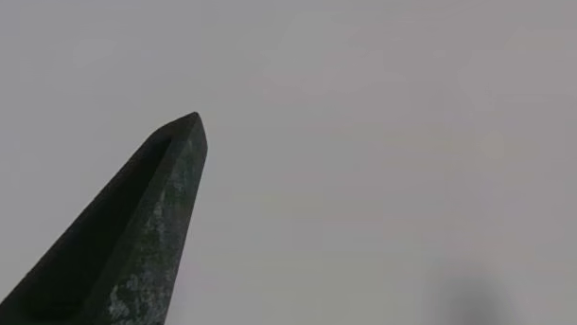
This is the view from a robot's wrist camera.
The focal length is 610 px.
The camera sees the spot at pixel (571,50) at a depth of twenty-five centimetres.
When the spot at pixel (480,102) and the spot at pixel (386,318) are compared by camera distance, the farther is the spot at pixel (480,102).
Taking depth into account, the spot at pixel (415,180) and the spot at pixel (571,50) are ten centimetres apart.
